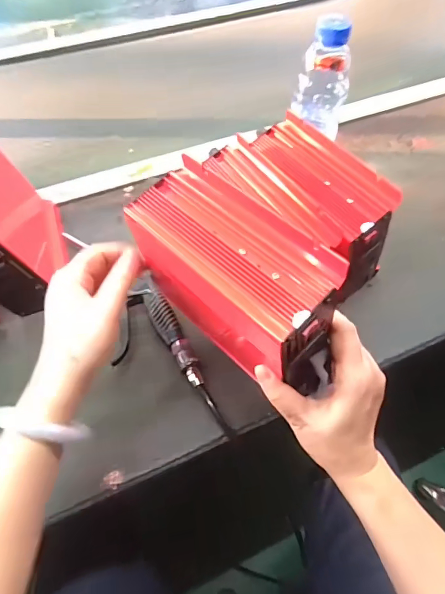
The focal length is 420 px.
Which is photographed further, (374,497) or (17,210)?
(17,210)

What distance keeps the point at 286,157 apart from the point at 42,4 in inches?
33.84

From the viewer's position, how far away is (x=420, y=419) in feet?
3.875

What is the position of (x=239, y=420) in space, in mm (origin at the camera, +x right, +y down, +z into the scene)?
(19, 133, 452)

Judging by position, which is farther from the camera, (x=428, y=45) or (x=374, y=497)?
(x=428, y=45)

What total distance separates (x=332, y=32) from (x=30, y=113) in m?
0.578

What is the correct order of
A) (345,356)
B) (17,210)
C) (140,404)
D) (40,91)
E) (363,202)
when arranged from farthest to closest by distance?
(40,91), (17,210), (140,404), (363,202), (345,356)

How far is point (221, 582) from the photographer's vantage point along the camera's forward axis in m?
0.974

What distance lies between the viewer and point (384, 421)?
1205 mm

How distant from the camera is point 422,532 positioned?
0.336m

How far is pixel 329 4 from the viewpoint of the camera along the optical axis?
95.8 centimetres

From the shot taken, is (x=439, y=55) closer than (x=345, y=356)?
No

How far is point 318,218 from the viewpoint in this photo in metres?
0.388

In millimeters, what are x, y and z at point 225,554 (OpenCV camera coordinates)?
(8, 634, 1039)

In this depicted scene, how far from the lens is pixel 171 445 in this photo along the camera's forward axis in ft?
1.431

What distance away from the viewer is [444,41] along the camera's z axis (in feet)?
3.806

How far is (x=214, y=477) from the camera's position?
1094mm

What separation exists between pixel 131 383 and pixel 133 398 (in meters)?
0.016

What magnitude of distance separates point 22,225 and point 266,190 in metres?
0.337

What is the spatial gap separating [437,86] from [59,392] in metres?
0.785

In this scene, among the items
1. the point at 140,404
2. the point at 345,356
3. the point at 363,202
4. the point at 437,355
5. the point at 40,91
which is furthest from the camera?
the point at 437,355

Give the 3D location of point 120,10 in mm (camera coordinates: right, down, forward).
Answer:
(-224, -634, 924)

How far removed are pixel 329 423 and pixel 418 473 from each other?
1.048 metres
